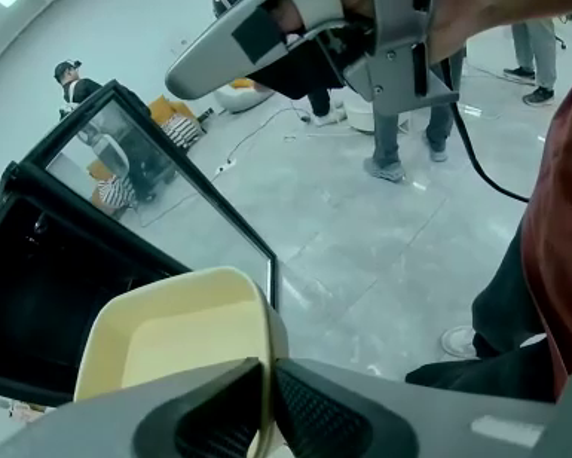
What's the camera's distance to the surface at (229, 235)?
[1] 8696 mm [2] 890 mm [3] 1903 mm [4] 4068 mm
2
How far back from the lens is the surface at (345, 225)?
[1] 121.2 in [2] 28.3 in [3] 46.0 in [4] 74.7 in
3
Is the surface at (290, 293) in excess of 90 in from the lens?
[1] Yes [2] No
2
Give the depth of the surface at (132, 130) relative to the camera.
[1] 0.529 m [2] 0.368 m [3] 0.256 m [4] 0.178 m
1
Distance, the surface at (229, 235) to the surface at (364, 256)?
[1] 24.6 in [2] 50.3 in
1
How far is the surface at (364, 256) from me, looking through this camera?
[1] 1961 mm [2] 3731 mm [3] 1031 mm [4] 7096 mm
3
